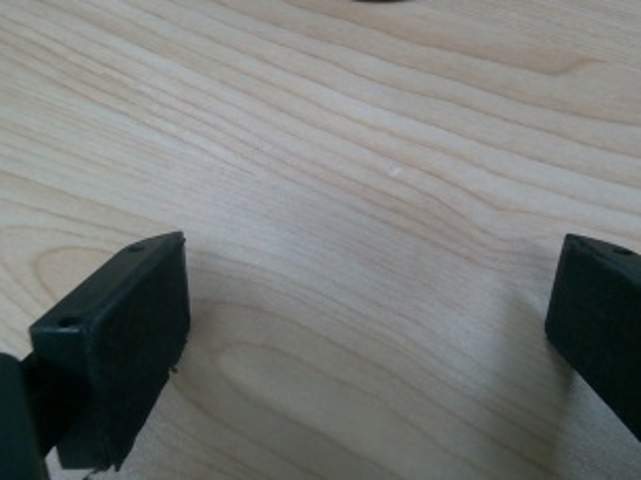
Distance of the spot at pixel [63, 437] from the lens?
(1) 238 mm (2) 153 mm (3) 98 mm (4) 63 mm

4

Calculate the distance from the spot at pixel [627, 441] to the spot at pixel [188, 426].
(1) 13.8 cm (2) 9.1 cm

2

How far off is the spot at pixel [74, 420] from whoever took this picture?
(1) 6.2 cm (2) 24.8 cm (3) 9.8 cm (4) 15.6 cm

1

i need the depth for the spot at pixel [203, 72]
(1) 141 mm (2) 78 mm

1

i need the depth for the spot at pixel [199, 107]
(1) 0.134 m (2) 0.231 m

1

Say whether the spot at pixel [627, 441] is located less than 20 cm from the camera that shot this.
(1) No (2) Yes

2

